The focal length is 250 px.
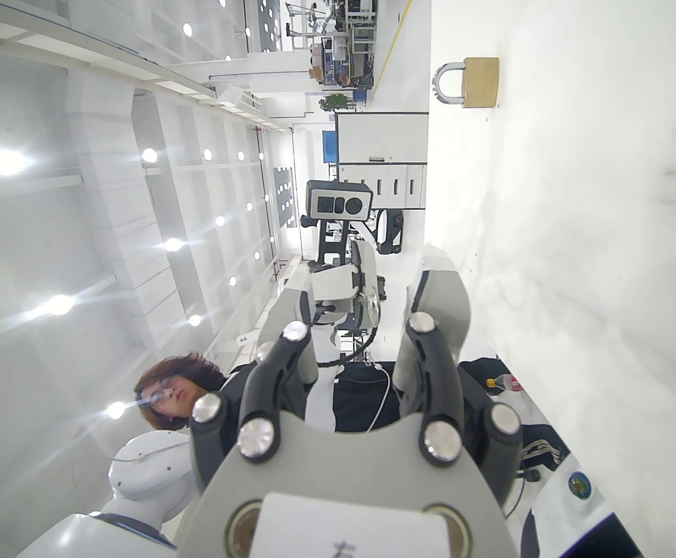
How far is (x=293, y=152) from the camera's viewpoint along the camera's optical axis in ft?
17.684

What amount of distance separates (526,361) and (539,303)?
0.058 m

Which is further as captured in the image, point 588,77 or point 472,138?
point 472,138

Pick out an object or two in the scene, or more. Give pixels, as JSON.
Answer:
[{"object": "small round silver key", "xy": [374, 304]}]

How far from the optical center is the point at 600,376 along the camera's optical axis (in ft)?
0.469

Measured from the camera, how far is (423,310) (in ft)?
0.321

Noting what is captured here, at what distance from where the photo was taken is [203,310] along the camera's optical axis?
455.0 centimetres

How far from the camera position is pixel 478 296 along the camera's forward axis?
0.995 ft

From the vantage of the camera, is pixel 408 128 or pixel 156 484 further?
pixel 408 128

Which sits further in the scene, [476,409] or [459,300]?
[459,300]

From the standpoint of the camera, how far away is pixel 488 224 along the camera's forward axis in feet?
0.889

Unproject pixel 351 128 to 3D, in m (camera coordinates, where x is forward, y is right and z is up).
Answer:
(1.692, 0.095, 0.950)

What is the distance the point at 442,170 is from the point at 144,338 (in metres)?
4.821

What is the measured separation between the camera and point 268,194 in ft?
18.982

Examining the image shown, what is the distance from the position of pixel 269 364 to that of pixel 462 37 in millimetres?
424

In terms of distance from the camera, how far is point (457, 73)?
12.53 inches

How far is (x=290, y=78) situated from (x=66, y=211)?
371.2cm

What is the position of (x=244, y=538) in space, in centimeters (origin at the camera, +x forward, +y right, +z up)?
(4.5, -1.8, -5.3)
